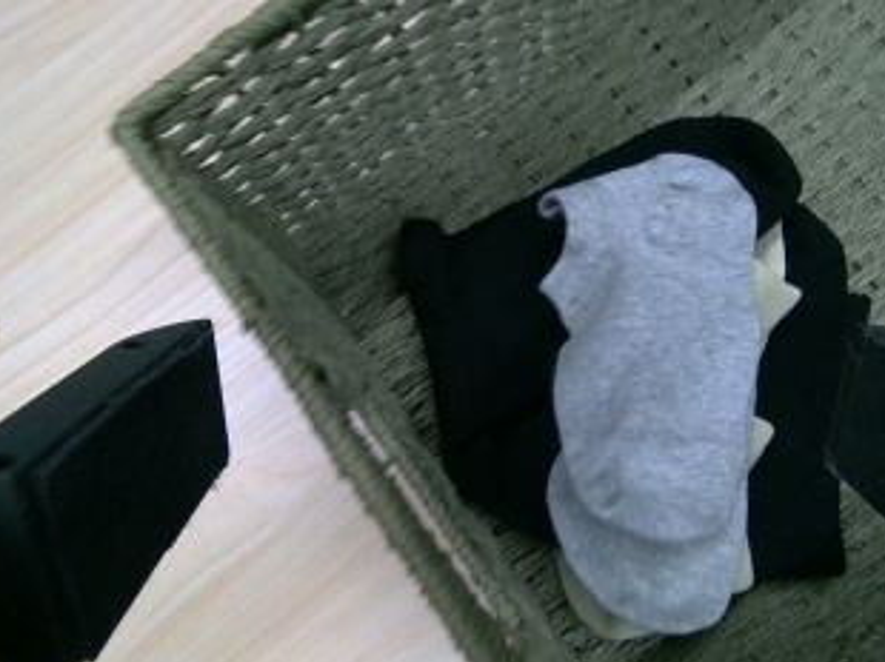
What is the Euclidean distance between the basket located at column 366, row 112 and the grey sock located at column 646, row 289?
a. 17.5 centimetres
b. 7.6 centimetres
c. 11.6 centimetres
c.
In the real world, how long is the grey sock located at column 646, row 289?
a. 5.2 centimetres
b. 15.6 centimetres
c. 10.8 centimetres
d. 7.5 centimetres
b.
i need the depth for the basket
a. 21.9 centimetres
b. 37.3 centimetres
a.
